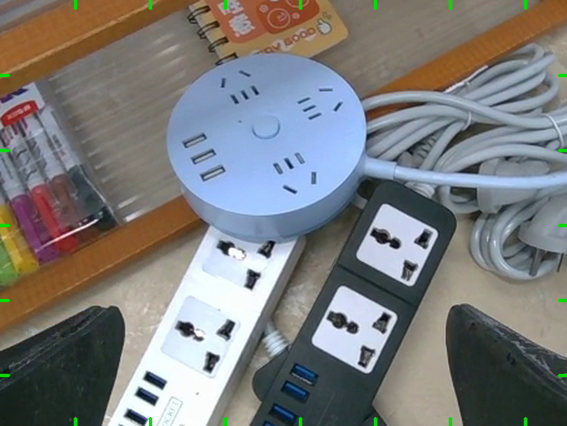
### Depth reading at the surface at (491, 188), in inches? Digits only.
11.7

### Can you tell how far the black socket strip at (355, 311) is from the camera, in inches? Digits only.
10.7

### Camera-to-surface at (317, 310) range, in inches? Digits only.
10.8

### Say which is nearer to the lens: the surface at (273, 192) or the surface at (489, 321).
surface at (489, 321)

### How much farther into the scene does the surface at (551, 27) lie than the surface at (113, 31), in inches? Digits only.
6.0

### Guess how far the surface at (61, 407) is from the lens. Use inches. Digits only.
4.4

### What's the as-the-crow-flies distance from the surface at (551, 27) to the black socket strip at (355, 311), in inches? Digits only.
9.6

